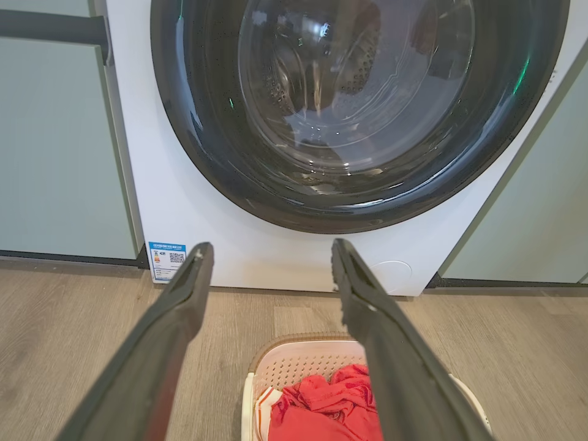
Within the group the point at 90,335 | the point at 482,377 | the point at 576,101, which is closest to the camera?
the point at 576,101

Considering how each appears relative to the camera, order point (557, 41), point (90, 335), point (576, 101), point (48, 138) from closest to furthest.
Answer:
point (557, 41), point (48, 138), point (576, 101), point (90, 335)

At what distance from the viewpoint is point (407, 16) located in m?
0.348

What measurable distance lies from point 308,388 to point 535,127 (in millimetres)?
535

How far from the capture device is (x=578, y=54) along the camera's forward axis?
39.8 cm

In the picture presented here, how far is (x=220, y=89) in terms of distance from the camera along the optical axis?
1.215ft

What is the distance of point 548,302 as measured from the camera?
2.694ft

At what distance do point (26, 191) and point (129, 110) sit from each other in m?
0.249

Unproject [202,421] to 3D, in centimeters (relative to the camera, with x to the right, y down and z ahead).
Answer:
(-14.3, 31.3, 46.4)

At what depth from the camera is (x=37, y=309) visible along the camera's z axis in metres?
0.550

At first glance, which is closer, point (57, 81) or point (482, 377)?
point (57, 81)

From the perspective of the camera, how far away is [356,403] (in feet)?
1.484

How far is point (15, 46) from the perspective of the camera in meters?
0.320

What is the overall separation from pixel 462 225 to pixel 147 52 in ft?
1.885

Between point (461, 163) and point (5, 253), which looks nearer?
point (461, 163)

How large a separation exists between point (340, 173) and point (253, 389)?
320 millimetres

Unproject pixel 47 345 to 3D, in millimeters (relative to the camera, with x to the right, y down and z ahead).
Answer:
(-437, 224, 506)

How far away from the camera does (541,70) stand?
35.6 cm

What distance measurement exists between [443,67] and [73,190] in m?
0.572

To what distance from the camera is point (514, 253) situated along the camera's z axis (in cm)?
66.4

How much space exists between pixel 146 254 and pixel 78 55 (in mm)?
356

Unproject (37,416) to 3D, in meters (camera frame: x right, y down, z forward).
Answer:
(-0.386, 0.297, 0.423)

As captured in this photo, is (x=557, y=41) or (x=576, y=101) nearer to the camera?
(x=557, y=41)
